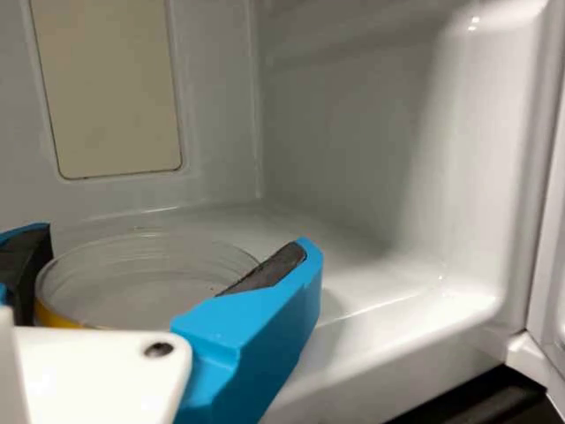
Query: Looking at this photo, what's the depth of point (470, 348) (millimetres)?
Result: 181
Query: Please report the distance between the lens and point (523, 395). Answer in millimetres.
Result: 190
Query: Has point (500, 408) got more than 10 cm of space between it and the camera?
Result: Yep
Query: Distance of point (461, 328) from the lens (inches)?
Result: 6.9
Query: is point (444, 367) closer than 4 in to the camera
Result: Nope
